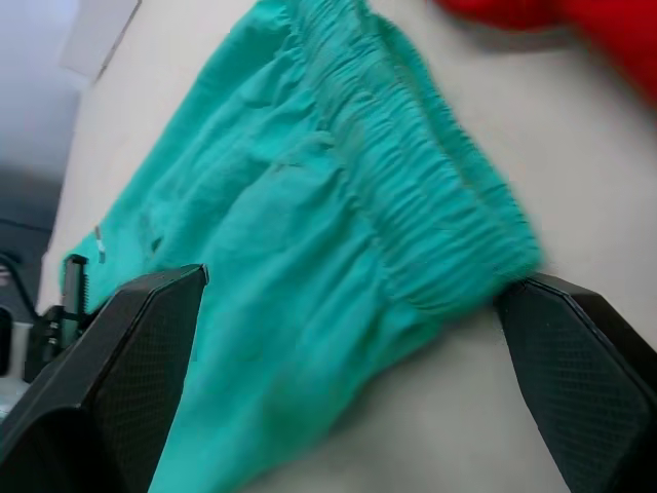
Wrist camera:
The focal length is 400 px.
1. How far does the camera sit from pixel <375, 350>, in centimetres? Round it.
about 10 cm
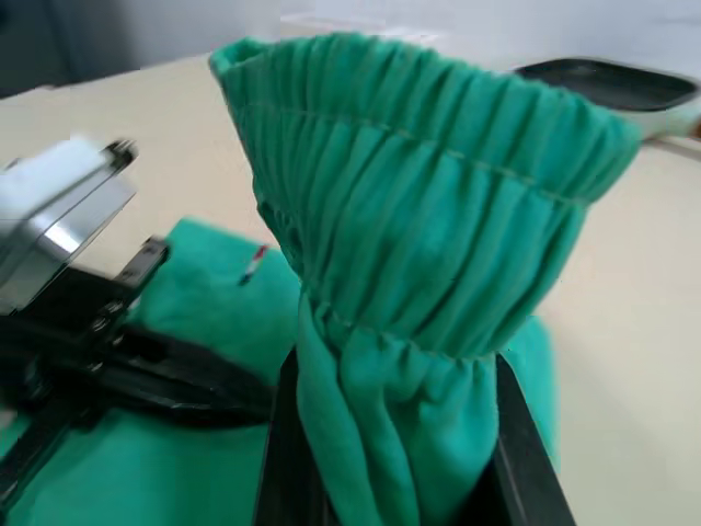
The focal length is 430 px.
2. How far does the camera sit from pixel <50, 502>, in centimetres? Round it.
about 14 cm
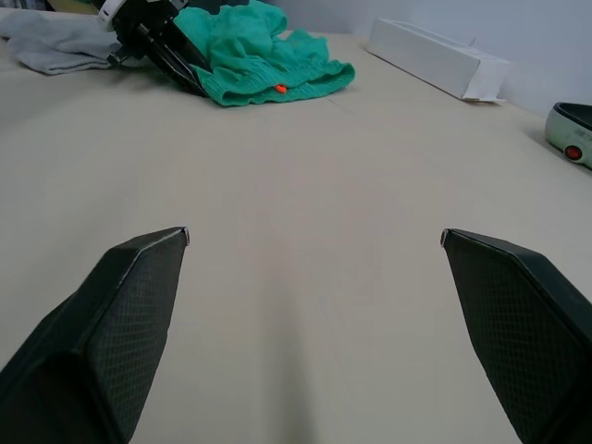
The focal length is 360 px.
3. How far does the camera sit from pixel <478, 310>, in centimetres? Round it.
about 8 cm
